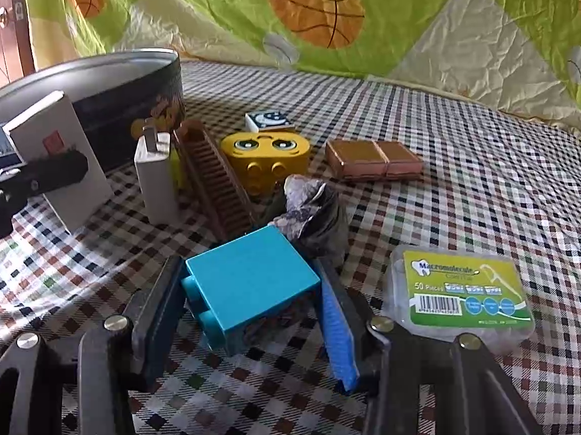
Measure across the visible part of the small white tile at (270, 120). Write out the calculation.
Real span: about 3.7 cm
Opposite edges: (244, 121), (289, 120)
Span in the image = sqrt((289 - 244)^2 + (121 - 120)^2) = 45 px
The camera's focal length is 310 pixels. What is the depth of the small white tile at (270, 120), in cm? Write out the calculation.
Distance = focal length * real span / span in the image = 310 * 3.7 / 45 = 25.5 cm
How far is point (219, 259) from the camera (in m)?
0.11
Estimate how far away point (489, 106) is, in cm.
38.7
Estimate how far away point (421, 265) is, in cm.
12.5
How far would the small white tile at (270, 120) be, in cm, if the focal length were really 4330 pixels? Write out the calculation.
Distance = focal length * real span / span in the image = 4330 * 3.7 / 45 = 356.0 cm
